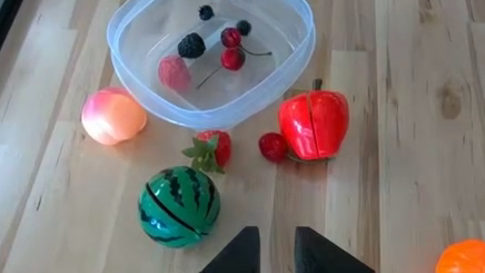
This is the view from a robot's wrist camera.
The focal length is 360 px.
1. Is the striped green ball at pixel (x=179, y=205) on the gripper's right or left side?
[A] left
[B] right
A
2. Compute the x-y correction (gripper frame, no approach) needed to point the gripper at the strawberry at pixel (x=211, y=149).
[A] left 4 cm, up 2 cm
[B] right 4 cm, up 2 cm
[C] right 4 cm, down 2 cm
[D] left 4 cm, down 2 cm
D
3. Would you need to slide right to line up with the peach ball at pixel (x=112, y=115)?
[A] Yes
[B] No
B
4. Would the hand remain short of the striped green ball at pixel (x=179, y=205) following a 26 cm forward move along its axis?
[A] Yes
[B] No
B
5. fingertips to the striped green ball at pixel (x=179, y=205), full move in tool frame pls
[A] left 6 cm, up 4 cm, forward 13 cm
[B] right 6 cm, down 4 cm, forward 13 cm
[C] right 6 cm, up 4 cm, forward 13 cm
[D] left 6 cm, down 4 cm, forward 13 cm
D
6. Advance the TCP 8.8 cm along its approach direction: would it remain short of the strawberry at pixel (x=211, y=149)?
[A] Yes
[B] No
A
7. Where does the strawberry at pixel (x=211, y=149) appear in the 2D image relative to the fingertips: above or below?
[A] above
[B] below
A
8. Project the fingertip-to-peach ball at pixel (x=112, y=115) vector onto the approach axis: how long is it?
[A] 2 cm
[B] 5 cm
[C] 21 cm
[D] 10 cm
C
